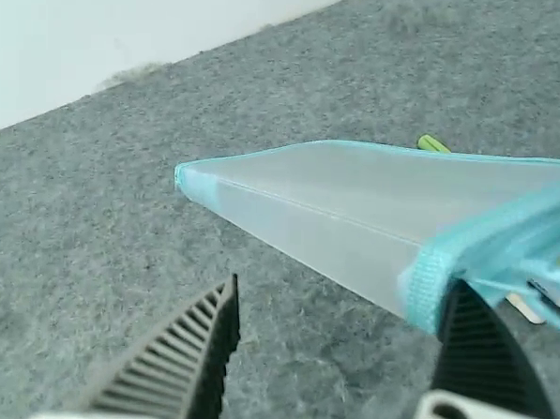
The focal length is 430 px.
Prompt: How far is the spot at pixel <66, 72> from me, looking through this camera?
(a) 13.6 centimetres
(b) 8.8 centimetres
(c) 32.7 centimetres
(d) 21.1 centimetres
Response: c

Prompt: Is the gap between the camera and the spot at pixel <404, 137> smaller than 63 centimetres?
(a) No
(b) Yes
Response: b

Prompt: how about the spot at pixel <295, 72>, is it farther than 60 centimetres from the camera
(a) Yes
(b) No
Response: b

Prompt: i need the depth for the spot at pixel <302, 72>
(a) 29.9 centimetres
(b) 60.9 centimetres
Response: a

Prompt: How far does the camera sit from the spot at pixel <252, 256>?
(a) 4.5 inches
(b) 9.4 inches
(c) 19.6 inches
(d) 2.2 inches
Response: b

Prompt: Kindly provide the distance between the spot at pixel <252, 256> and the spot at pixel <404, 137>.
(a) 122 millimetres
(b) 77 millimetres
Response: a

